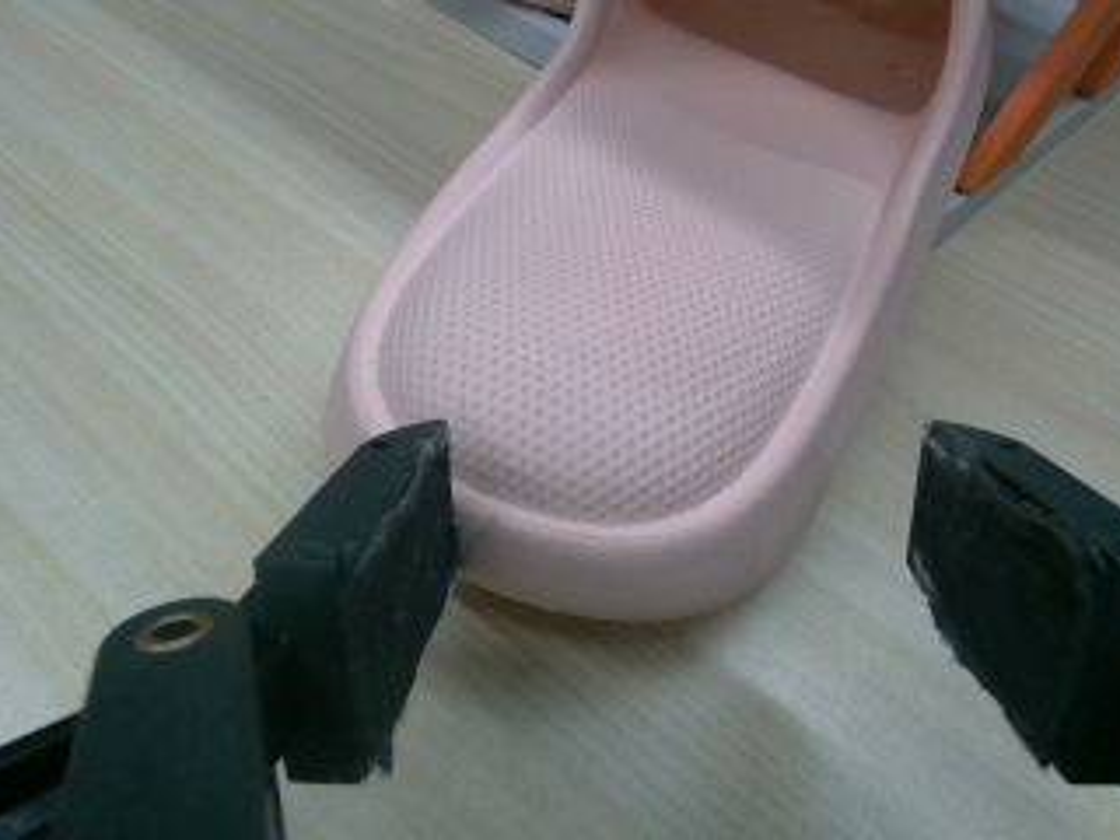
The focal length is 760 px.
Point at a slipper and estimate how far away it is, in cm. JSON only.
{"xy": [631, 309], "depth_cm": 13.7}
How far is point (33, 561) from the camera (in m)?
0.115
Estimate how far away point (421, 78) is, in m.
0.228
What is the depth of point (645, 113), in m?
0.178
